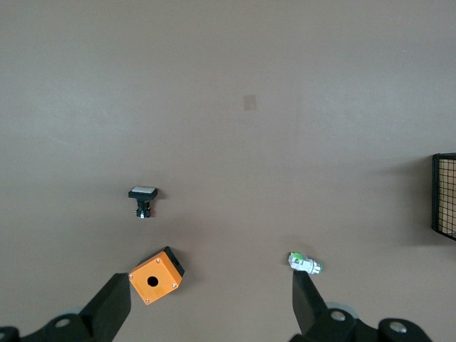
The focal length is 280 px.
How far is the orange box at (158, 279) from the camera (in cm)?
53.9
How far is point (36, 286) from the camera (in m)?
0.613
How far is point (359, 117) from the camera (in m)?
0.543
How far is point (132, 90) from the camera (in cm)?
55.6
